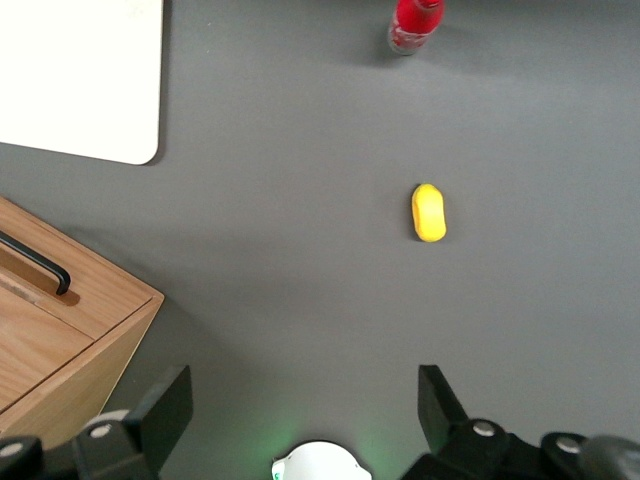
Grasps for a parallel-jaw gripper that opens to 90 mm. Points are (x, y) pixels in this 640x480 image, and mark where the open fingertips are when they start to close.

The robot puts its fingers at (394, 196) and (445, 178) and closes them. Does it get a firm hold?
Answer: No

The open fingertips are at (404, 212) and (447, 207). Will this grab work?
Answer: Yes

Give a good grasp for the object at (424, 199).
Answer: [[406, 214], [446, 208]]

